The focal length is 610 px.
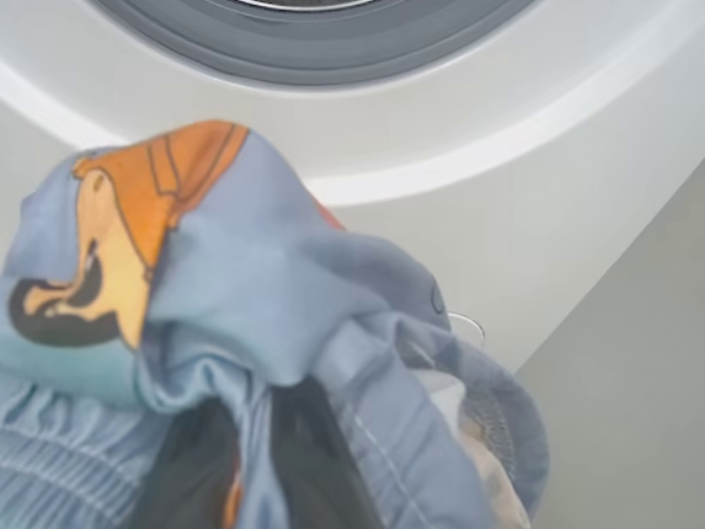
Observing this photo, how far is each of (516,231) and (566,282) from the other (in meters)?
0.081

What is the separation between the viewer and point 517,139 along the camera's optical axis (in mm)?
393

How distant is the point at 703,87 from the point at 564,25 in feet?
0.303

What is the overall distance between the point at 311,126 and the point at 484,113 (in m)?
0.106

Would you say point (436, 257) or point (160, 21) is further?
point (436, 257)

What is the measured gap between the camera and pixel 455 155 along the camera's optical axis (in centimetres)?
40.2

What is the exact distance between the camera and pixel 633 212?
0.445 meters

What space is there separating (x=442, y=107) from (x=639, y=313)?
52.1cm

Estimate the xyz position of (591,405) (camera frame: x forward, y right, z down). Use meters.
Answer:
(0.657, 0.239, 0.144)

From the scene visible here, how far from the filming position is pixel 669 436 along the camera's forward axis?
66.0 cm

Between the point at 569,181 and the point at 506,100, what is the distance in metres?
0.075

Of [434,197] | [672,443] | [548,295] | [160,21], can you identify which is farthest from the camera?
[672,443]

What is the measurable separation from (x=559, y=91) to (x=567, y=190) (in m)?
0.072

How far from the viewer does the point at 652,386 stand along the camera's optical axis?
2.313 ft

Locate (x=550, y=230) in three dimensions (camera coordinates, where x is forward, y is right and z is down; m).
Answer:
(0.452, 0.137, -0.023)

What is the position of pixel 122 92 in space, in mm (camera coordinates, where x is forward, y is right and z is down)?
(342, -134, -100)

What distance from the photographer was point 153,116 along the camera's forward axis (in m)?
0.356

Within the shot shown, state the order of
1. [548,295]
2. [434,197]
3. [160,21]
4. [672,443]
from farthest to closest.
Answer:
[672,443] → [548,295] → [434,197] → [160,21]

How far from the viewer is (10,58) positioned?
1.023 feet

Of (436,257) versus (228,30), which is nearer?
(228,30)

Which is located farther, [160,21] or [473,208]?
[473,208]

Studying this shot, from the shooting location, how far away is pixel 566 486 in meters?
0.577

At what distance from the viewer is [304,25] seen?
0.341m
